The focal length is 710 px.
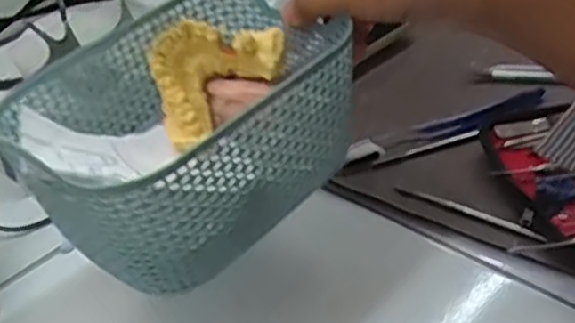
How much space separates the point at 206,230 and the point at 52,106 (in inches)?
4.35

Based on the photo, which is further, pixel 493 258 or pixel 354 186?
pixel 354 186

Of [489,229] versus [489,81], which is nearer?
[489,229]

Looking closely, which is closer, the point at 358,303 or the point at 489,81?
the point at 358,303

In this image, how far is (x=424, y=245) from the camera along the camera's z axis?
44.6cm

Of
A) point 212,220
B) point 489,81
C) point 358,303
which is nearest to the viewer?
point 212,220

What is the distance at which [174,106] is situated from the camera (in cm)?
36.6

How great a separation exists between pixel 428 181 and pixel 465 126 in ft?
0.18

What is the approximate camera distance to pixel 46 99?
0.37 m

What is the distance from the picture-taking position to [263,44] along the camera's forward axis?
1.202 feet

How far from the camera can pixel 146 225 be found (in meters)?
0.30

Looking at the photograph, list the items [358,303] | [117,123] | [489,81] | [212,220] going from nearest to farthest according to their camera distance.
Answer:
[212,220]
[117,123]
[358,303]
[489,81]

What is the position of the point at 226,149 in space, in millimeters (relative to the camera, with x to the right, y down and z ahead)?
(-27, -5, 314)

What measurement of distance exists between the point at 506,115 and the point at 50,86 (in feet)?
1.00

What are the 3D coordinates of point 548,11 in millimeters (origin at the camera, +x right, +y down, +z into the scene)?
(121, -70, 330)

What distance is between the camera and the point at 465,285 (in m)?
0.42

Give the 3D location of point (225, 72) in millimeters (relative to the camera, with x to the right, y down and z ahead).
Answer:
(-33, -47, 383)

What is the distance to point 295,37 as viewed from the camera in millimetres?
409

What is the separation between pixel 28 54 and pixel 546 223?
367mm

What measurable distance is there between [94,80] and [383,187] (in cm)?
19.9

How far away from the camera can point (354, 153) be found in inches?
19.62

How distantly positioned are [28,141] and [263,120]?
0.11 metres

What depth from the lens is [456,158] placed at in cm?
48.8
